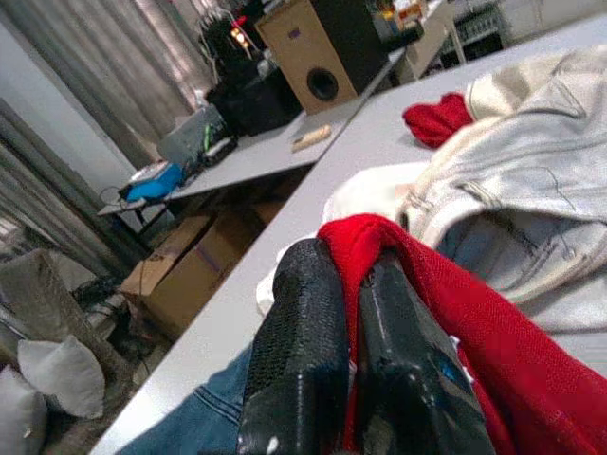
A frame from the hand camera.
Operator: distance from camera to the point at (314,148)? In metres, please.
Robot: 1.011 metres
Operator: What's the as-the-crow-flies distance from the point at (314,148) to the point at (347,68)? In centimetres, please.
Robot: 27.6 centimetres
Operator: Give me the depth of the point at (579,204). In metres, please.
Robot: 0.351 metres
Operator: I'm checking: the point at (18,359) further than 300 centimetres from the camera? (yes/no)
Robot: No
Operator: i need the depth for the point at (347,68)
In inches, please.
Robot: 43.1 inches
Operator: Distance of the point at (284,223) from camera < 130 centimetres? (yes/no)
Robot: Yes
